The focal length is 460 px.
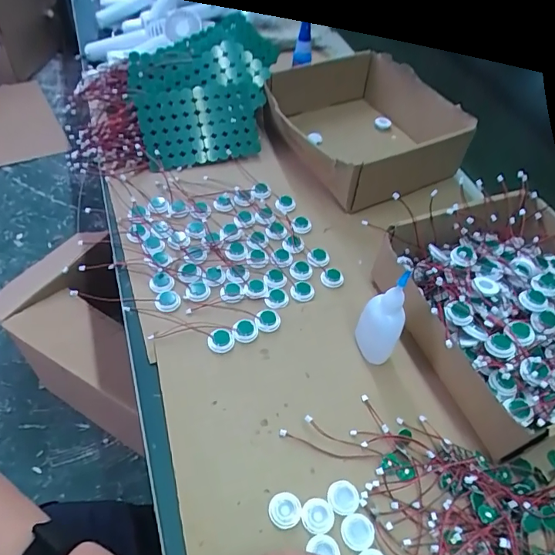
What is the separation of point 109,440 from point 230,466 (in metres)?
0.826

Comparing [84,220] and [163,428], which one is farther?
[84,220]

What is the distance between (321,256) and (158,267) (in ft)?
0.544

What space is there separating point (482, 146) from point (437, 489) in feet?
1.281

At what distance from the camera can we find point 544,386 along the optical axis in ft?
1.188

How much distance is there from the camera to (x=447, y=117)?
1.816ft

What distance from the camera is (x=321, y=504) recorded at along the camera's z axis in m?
0.331

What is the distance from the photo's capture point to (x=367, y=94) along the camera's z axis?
698mm

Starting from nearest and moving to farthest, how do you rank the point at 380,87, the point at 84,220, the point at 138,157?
the point at 138,157 < the point at 380,87 < the point at 84,220

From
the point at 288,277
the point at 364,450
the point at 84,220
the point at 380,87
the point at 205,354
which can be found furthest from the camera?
the point at 84,220

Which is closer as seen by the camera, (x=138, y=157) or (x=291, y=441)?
(x=291, y=441)

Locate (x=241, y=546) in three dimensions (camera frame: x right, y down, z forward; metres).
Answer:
(-0.024, 0.184, 0.313)

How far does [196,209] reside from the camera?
1.659ft

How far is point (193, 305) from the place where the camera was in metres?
0.431

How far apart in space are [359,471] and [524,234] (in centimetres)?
29.3

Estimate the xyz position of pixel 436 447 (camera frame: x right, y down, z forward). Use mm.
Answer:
(124, 132, 356)

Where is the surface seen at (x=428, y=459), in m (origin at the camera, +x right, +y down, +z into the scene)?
(0.115, 0.139, 0.350)

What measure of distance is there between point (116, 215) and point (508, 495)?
1.449 ft

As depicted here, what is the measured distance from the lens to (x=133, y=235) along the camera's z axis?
0.475 m

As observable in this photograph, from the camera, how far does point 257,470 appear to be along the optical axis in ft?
1.131

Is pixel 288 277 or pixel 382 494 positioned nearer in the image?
pixel 382 494

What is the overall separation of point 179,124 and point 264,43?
0.724 ft

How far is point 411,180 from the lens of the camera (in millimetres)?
543
